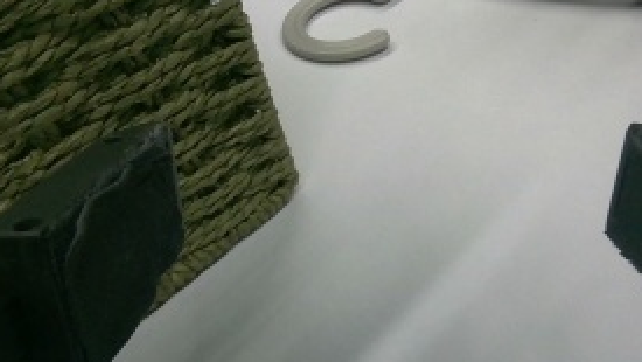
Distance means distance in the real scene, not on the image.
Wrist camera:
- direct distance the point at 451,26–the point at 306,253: 14.2 centimetres
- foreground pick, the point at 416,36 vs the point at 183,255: the point at 183,255
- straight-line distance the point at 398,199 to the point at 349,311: 4.5 centimetres
